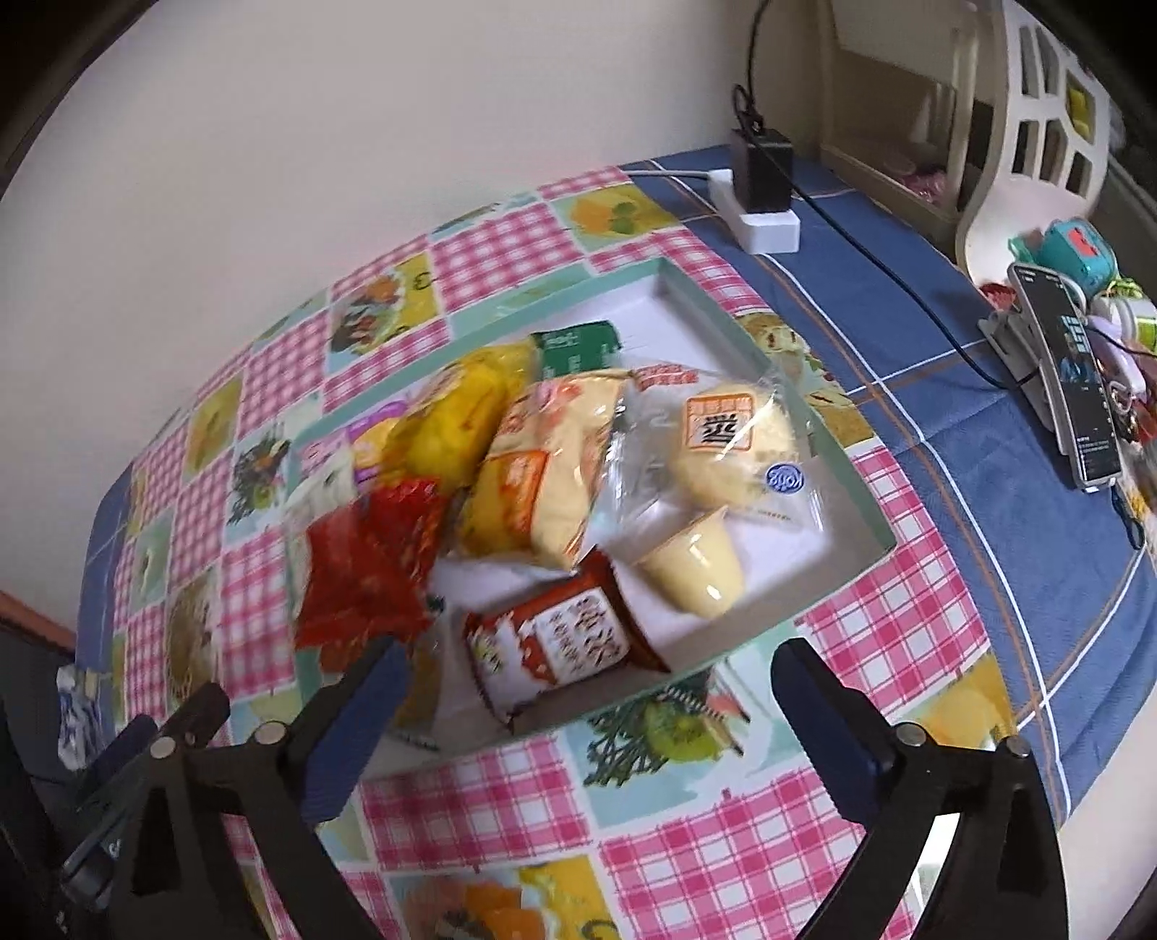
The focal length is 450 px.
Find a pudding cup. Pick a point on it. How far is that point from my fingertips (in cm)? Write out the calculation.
Where the fingertips would meet: pixel (590, 632), depth ≈ 12.9 cm
Pudding cup: pixel (695, 565), depth ≈ 16.7 cm
Ahead = object depth - fingertip depth = 16.7 - 12.9 = 3.8 cm
Right of the fingertips ≈ 4.1 cm
Down from the fingertips ≈ -1.5 cm
Straight-line distance = √(ahead² + right² + down²) = √(3.8² + 4.1² + (-1.5)²) = 5.8 cm
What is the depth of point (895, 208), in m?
0.317
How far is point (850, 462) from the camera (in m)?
0.172
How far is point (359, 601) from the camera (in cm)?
14.6
